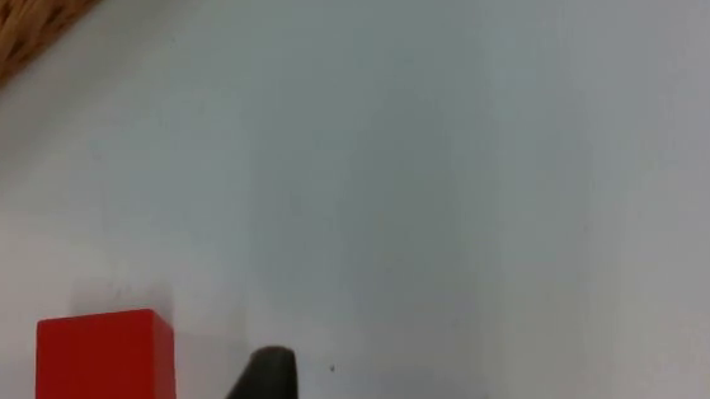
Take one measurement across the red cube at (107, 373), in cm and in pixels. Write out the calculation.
True size: about 6.1 cm
Edge pixels: (34, 376), (174, 372)
Size in pixels = sqrt((174 - 34)^2 + (376 - 372)^2) = 140 px
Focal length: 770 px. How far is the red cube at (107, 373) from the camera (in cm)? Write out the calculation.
Distance = focal length * true size / size in pixels = 770 * 6.1 / 140 = 33.5 cm
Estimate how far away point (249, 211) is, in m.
0.40
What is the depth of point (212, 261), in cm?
39.3
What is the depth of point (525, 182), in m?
0.41
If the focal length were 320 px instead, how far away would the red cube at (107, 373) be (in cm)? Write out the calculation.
Distance = focal length * true size / size in pixels = 320 * 6.1 / 140 = 13.9 cm
